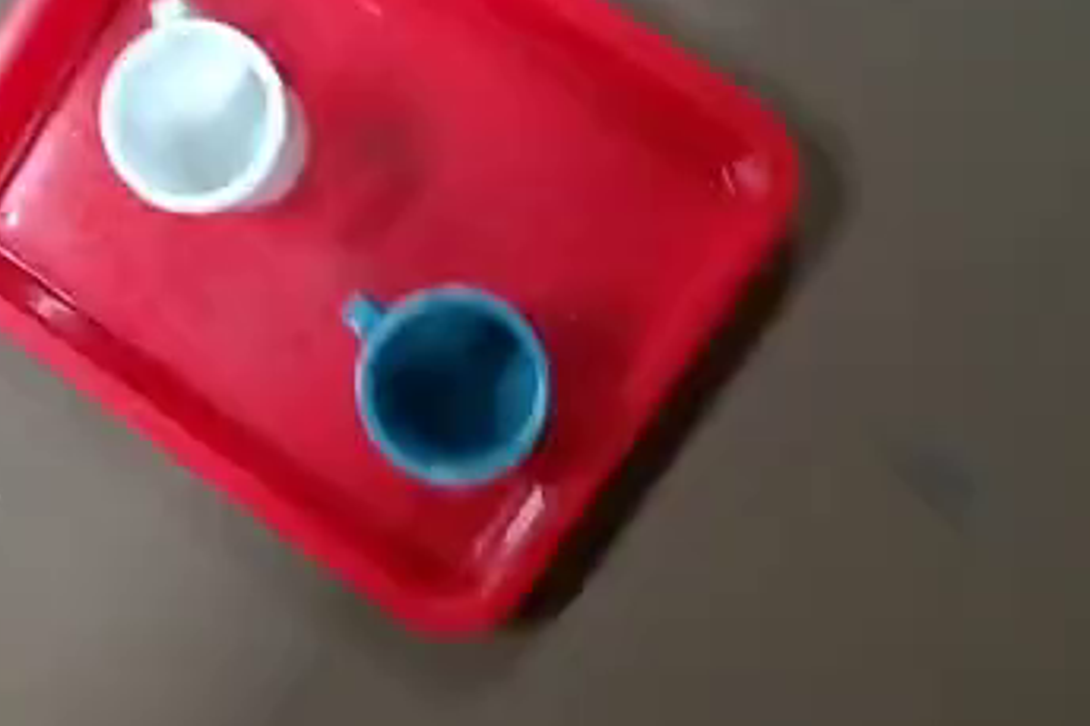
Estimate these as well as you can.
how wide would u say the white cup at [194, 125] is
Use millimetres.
90 mm
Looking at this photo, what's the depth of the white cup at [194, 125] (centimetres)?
50.8 cm
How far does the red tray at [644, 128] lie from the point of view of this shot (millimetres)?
534 mm
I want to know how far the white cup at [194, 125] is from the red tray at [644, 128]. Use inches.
7.6 in
